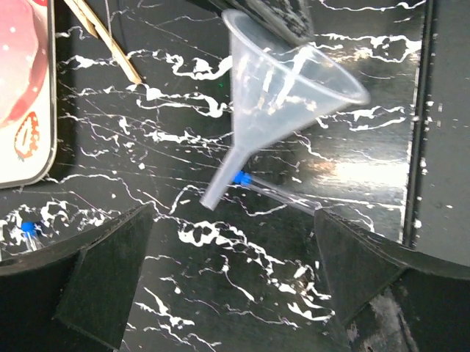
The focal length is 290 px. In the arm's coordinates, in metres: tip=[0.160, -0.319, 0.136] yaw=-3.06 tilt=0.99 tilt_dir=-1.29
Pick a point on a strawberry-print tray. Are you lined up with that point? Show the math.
Strawberry-print tray: pixel (28, 120)
Going straight down, the gripper lands at: (271, 212)
Error right in the image: about -0.308 m
Error up in the image: about 0.111 m
Image right, in the arm's axes = (cos(yaw), sin(yaw)) = (cos(-3.06), sin(-3.06)) = (-0.997, -0.082)
Image up, in the arm's axes = (-sin(yaw), cos(yaw)) = (0.082, -0.997)
Move = error right * image right + error up * image up = -0.308 * (-0.997, -0.082) + 0.111 * (0.082, -0.997) = (0.316, -0.085) m
Goal = tip + move = (0.160, -0.319) + (0.316, -0.085) = (0.476, -0.404) m
Length of the move = sqrt(0.316^2 + (-0.085)^2) = 0.327 m
Lined up (within 0.02 m)? 0.327 >= 0.02, so no
